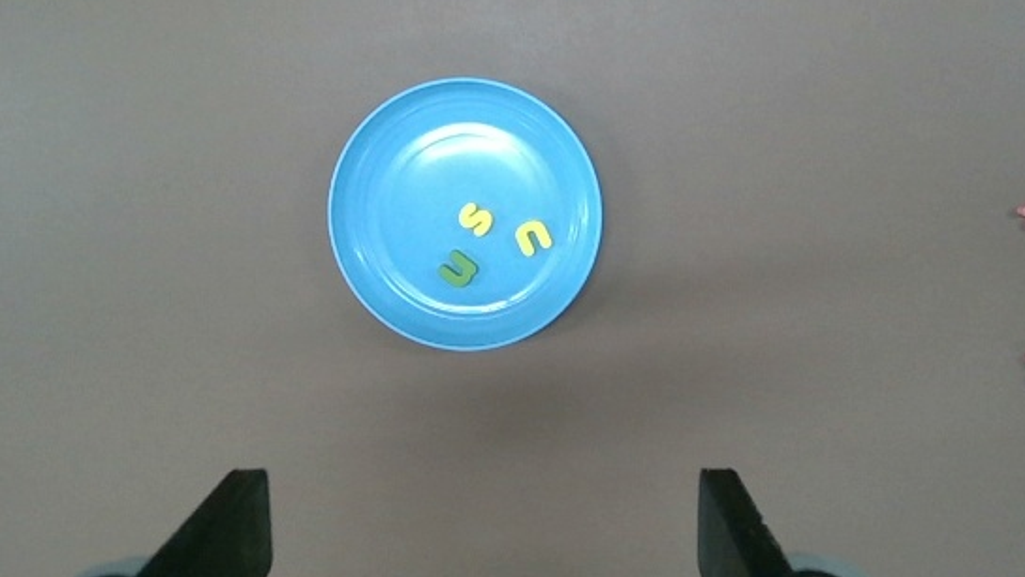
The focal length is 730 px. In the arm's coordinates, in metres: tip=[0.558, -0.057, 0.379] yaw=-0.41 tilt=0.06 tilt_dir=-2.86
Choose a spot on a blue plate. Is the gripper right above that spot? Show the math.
Blue plate: at (465, 196)
Going straight down, the gripper lands at: (542, 229)
Gap right in the picture ≈ -0.056 m
Gap up in the picture ≈ 0.025 m
Picture right, in the arm's axes = (cos(yaw), sin(yaw)) = (cos(-0.41), sin(-0.41)) = (0.917, -0.399)
Picture up, in the arm's axes = (-sin(yaw), cos(yaw)) = (0.399, 0.917)
Move = gap right · picture right + gap up · picture up = -0.056 · (0.917, -0.399) + 0.025 · (0.399, 0.917) = (-0.041, 0.045) m
Target = tip + move = (0.558, -0.057) + (-0.041, 0.045) = (0.517, -0.012) m
Distance to move = √((-0.041)² + 0.045²) = 0.061 m
Lined up (within 0.02 m)? 0.061 ≥ 0.02, so no
